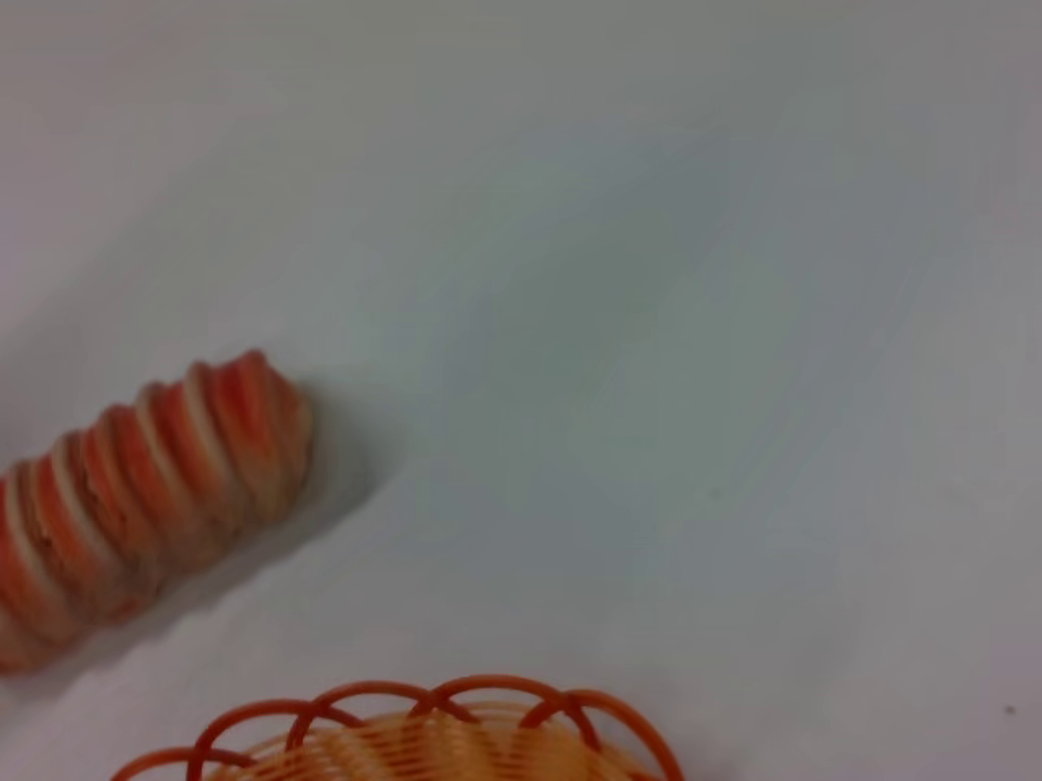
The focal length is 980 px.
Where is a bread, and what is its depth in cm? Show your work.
Position in the image: (139, 505)
Opposite edges: (90, 426), (181, 580)
Size in pixels = √((181 - 90)² + (580 - 426)²) = 179 px
True size ≈ 5.8 cm
Distance = focal length × true size / size in pixels = 980 × 5.8 / 179 = 31.8 cm
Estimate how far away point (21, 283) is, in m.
0.423
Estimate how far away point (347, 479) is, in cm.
33.2
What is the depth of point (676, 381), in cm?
31.8
